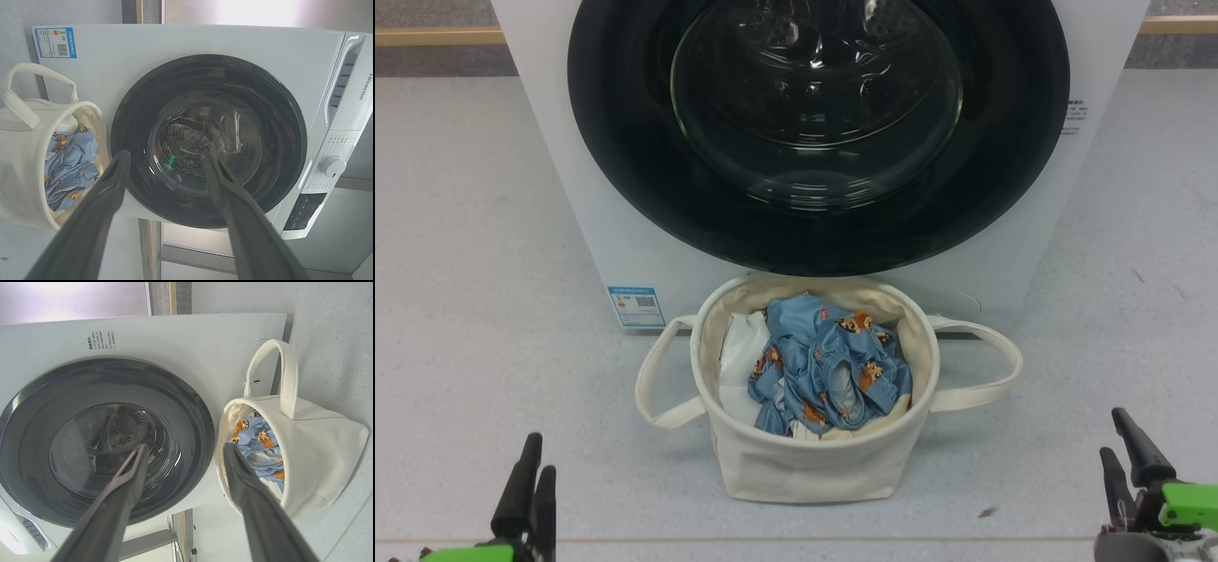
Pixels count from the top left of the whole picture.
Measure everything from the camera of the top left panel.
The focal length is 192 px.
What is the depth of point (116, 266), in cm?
130.1
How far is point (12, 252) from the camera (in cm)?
51.2
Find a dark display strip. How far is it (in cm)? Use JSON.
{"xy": [304, 211], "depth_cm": 56.4}
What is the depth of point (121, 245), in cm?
135.7
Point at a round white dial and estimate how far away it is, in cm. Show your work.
Position in the image: (332, 166)
Edge pixels: (325, 175), (339, 157)
Size in pixels = √((339 − 325)² + (175 − 157)²) = 23 px
Actual size ≈ 5.5 cm
Depth = focal length × actual size / size in pixels = 192 × 5.5 / 23 = 45.9 cm
